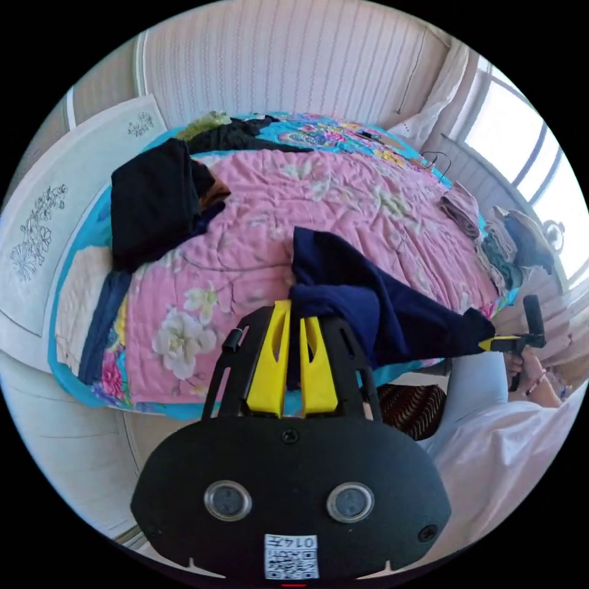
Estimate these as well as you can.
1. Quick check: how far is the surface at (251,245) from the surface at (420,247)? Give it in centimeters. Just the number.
47.7
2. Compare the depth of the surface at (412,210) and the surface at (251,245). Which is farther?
surface at (412,210)
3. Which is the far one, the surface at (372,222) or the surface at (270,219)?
surface at (372,222)
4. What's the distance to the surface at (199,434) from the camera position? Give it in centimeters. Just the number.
4.3
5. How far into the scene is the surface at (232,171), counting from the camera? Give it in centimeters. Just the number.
47.0
